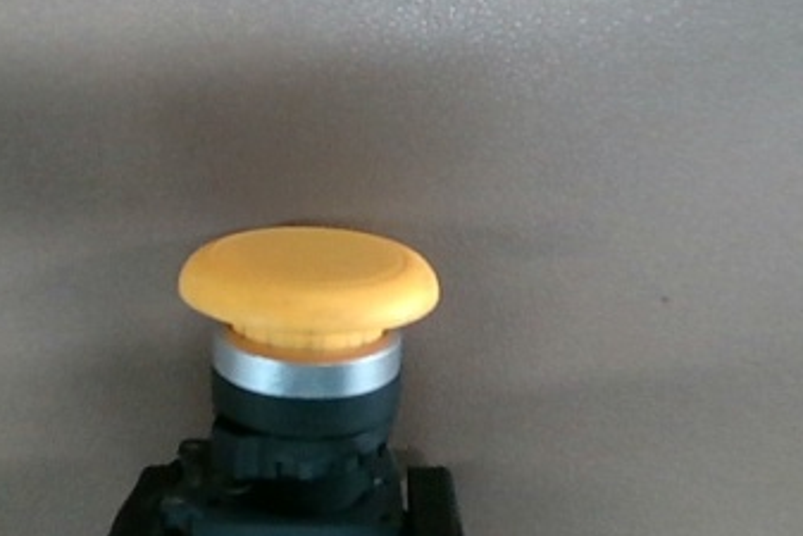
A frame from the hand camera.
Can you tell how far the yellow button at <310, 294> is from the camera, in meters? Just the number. 0.138
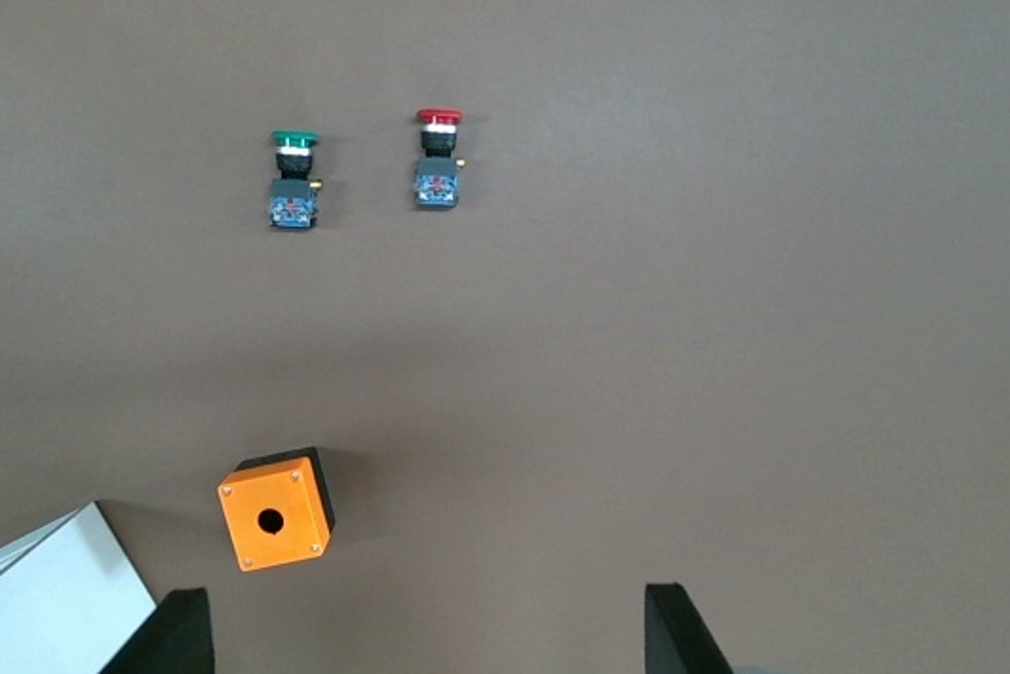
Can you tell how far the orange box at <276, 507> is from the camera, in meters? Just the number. 0.612
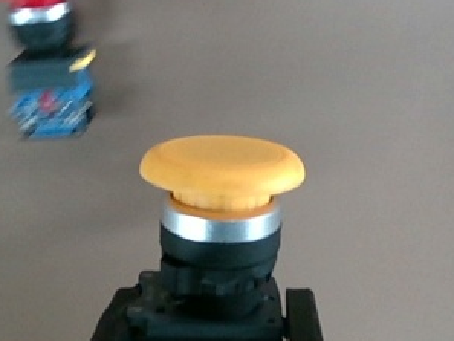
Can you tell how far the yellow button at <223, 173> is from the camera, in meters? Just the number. 0.148
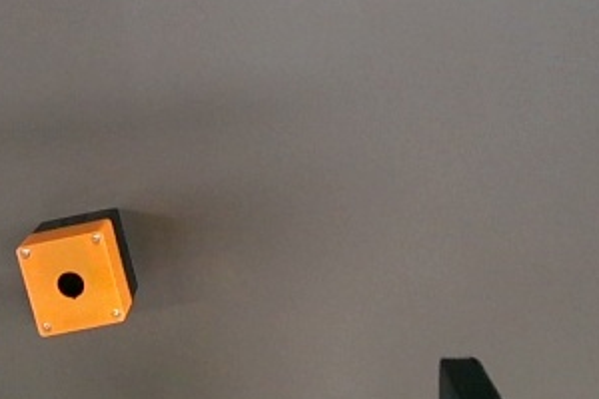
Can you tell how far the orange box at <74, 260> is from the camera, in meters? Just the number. 0.617
